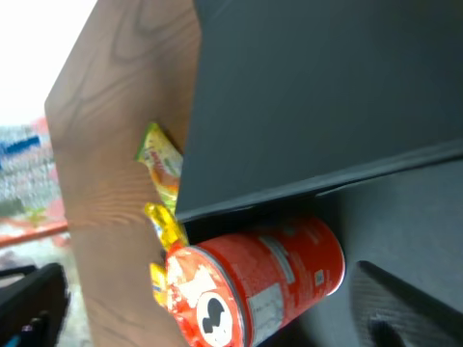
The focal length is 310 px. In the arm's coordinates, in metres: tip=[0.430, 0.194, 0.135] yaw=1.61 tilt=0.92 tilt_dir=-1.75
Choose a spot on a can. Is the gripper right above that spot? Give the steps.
Can: at (248, 279)
Going straight down, the gripper lands at: (401, 195)
Gap right in the picture ≈ -0.037 m
Gap up in the picture ≈ -0.040 m
Picture right, in the arm's axes = (cos(yaw), sin(yaw)) = (cos(1.61), sin(1.61)) = (-0.039, 0.999)
Picture up, in the arm's axes = (-sin(yaw), cos(yaw)) = (-0.999, -0.039)
Move = gap right * picture right + gap up * picture up = -0.037 * (-0.039, 0.999) + (-0.040) * (-0.999, -0.039) = (0.041, -0.035) m
Target = tip + move = (0.430, 0.194) + (0.041, -0.035) = (0.471, 0.159) m
Distance to move = sqrt(0.041^2 + (-0.035)^2) = 0.054 m
Lined up (within 0.02 m)? 0.054 >= 0.02, so no
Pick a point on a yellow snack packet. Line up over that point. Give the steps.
Yellow snack packet: at (171, 232)
Going straight down, the gripper lands at: (401, 195)
Gap right in the picture ≈ -0.212 m
Gap up in the picture ≈ -0.097 m
Picture right, in the arm's axes = (cos(yaw), sin(yaw)) = (cos(1.61), sin(1.61)) = (-0.039, 0.999)
Picture up, in the arm's axes = (-sin(yaw), cos(yaw)) = (-0.999, -0.039)
Move = gap right * picture right + gap up * picture up = -0.212 * (-0.039, 0.999) + (-0.097) * (-0.999, -0.039) = (0.105, -0.208) m
Target = tip + move = (0.430, 0.194) + (0.105, -0.208) = (0.535, -0.014) m
Distance to move = sqrt(0.105^2 + (-0.208)^2) = 0.233 m
Lined up before moving (within 0.02 m)? 0.233 >= 0.02, so no
